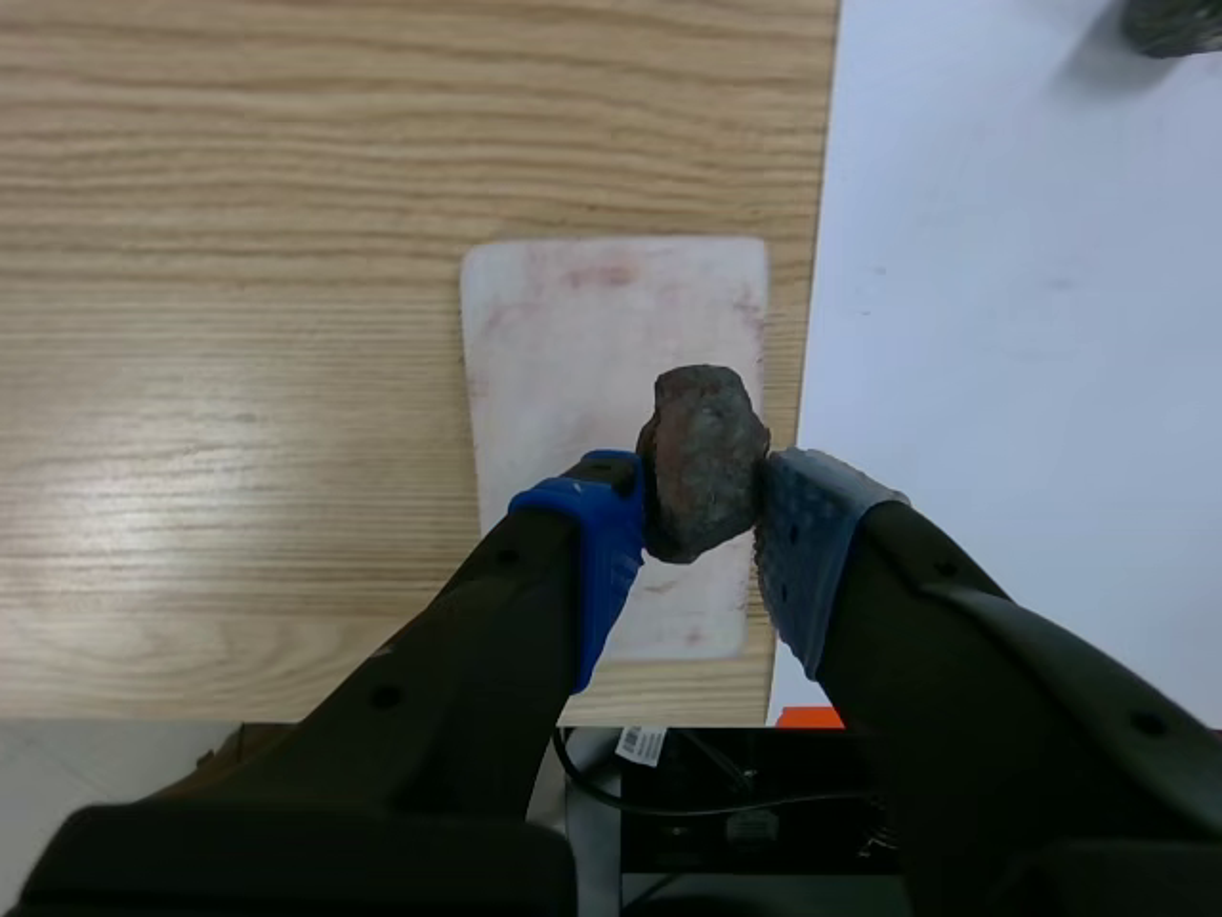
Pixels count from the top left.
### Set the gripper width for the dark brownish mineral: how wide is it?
0.8 inches

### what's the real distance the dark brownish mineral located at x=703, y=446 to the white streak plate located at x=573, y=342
1.6 inches

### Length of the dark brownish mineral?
1.3 inches

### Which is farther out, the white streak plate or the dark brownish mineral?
The white streak plate

